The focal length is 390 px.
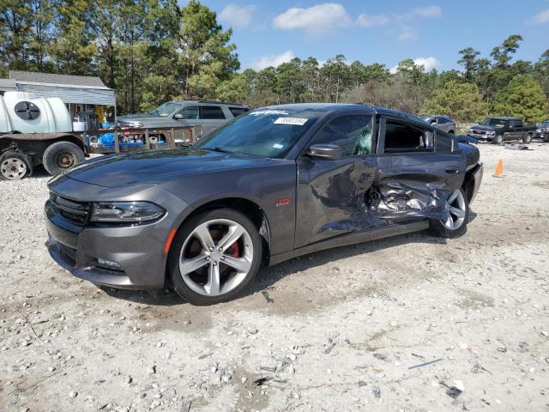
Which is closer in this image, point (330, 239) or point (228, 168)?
point (228, 168)

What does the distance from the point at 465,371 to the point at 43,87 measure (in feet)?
86.4

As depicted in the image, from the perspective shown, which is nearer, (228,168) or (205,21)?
(228,168)

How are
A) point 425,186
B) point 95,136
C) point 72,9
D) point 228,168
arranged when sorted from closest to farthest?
point 228,168 < point 425,186 < point 95,136 < point 72,9

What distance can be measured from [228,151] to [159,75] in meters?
31.4

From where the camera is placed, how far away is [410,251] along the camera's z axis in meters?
4.63

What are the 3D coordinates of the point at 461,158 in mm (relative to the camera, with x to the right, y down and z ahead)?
(2332, -592, 4883)

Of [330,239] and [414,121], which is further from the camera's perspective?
[414,121]

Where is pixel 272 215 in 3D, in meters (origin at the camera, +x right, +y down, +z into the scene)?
(-0.02, 0.07, 3.21)

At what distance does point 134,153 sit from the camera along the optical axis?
3734 mm

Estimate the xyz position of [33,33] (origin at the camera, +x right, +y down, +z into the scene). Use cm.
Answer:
(-1880, -1344, 3067)

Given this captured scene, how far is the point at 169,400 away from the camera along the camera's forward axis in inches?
82.4

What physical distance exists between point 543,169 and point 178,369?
14979 mm

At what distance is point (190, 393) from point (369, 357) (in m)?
1.15

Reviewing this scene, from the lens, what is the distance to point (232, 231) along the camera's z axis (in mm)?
3064

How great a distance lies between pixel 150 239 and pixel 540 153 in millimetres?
22991

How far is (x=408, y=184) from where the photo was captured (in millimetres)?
4348

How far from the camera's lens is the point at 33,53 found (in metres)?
30.9

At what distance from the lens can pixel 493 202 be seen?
7707 millimetres

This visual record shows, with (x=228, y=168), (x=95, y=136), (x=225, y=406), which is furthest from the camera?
(x=95, y=136)

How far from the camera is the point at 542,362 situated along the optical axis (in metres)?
2.56

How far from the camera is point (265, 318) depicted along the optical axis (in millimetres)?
2963

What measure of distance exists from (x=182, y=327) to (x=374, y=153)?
8.30 feet
